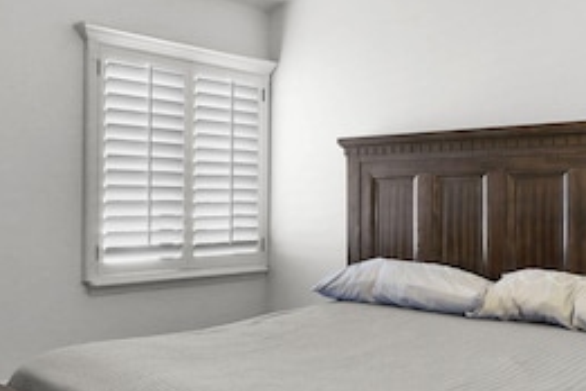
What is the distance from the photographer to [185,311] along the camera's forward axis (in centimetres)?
392

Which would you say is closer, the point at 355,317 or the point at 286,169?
the point at 355,317

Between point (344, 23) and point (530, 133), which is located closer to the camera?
point (530, 133)

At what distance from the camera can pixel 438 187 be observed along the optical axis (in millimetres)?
3646

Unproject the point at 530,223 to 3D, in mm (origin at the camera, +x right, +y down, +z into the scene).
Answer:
(1051, 133, 3332)

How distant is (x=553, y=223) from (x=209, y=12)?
7.01 feet

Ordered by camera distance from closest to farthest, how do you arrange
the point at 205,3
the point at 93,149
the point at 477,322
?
the point at 477,322 → the point at 93,149 → the point at 205,3

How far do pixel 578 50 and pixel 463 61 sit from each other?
0.55 m

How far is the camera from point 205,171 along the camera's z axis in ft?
13.2

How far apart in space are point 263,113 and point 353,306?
1.56 meters

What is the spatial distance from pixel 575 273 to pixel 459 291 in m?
0.51

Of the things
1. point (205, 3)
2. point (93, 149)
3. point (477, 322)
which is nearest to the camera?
point (477, 322)

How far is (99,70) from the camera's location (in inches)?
139

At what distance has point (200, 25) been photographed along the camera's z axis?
160 inches

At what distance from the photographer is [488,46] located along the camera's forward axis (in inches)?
142

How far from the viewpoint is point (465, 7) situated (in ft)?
12.1

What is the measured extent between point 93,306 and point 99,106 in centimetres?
97

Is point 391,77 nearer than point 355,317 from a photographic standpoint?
No

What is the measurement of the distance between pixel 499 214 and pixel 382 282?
0.62m

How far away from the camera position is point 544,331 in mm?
2688

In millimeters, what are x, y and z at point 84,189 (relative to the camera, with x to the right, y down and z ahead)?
(-1006, -23, 3470)

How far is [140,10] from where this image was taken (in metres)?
3.75

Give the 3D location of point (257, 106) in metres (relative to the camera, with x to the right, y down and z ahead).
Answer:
(-0.22, -0.52, 4.40)
